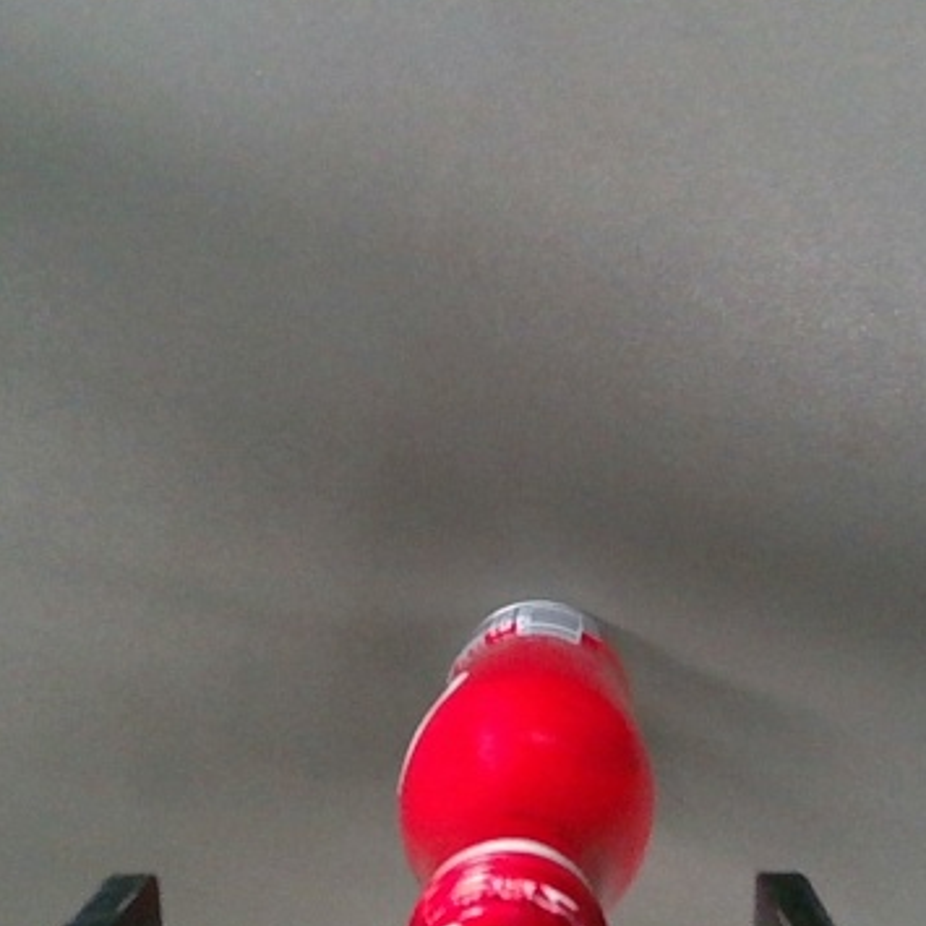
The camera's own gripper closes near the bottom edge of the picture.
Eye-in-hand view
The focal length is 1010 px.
Looking at the image, is the bottle situated on the gripper's left or right?
right
